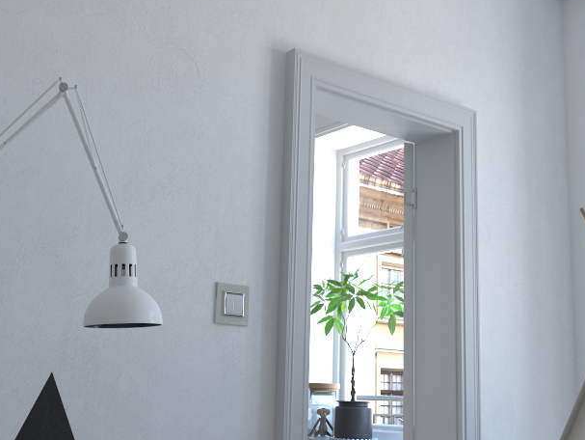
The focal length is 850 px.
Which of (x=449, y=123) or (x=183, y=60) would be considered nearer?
(x=183, y=60)

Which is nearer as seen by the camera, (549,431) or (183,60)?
(183,60)

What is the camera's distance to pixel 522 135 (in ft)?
12.4

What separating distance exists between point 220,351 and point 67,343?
0.50 meters

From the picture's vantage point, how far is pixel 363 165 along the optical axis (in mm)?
5664

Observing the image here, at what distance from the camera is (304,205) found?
288 cm

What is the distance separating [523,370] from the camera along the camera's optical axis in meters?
3.56

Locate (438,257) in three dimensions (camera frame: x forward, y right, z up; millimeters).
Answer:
(3424, 584, -149)

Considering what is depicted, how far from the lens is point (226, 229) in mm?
2730

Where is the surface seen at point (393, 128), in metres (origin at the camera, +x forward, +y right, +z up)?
(3.43, 0.41, 0.37)

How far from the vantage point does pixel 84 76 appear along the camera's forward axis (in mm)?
2496

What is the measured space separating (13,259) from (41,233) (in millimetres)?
107

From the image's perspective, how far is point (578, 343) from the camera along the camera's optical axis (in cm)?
378

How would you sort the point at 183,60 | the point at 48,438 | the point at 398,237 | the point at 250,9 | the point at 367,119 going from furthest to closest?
the point at 398,237, the point at 367,119, the point at 250,9, the point at 183,60, the point at 48,438

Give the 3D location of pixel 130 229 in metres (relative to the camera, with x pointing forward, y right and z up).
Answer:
(2.52, -0.48, -0.03)

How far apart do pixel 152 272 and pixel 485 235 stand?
5.13 feet

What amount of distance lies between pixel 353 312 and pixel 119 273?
3477 mm

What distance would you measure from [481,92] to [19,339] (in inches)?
87.9

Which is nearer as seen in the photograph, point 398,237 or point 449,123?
point 449,123

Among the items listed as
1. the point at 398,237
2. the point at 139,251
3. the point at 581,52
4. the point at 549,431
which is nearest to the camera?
the point at 139,251

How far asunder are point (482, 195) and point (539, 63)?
32.1 inches

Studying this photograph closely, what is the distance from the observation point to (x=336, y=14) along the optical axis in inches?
125

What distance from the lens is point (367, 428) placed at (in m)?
4.93
